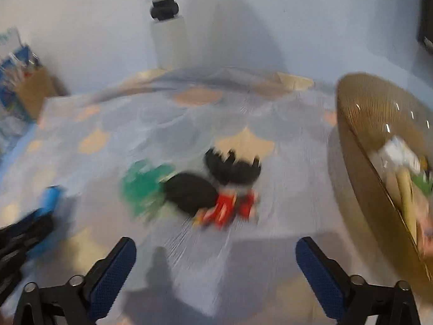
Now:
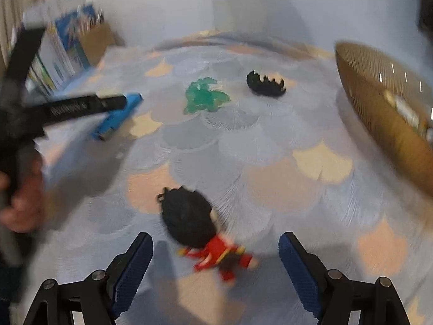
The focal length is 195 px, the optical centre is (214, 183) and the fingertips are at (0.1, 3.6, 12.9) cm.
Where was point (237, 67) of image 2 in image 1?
[190, 131]
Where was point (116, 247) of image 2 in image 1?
out of view
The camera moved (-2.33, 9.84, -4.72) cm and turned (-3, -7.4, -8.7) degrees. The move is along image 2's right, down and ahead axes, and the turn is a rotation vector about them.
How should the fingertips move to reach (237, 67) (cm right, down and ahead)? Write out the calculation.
Same point in image 1: (190, 131)
Lens distortion: too large to triangulate
Depth ≈ 23.0 cm
Right of the camera ≈ 3.1 cm
Down from the camera ≈ -15.8 cm
From the fingertips = (right, down, depth) - fingertips = (3.1, -15.8, 23.0) - (0.1, 3.6, 12.9) = (3.0, -19.4, 10.1) cm
Between the fingers? no
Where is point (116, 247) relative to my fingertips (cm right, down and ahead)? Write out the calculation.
Same point in image 1: out of view, so can't triangulate
Depth ≈ 12.5 cm
Right of the camera ≈ -7.3 cm
Down from the camera ≈ 4.8 cm
From the fingertips = (right, down, depth) - fingertips = (-7.3, 4.8, 12.5) - (0.1, 3.6, 12.9) = (-7.4, 1.2, -0.4) cm
Between the fingers? no
